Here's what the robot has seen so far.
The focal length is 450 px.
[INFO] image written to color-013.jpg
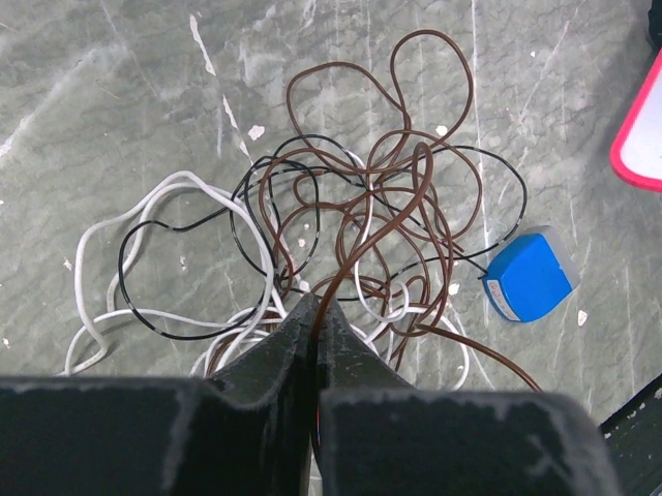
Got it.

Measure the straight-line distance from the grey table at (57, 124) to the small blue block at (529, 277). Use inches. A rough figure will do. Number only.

10

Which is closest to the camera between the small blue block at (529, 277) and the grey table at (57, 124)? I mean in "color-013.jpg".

grey table

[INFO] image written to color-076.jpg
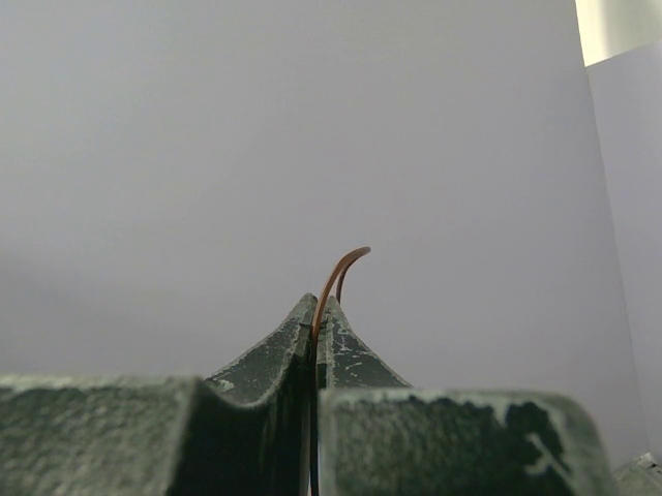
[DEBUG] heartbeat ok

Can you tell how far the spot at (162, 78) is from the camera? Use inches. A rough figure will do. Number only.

26

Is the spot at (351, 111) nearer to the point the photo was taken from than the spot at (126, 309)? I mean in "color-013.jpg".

Nope

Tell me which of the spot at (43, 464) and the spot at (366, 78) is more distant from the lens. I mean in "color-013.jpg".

spot at (366, 78)

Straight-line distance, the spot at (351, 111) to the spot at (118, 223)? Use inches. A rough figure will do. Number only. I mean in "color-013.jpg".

5

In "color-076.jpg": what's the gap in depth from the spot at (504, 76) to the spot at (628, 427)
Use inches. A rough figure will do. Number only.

6

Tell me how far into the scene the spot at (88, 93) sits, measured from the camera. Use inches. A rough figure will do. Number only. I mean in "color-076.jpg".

25

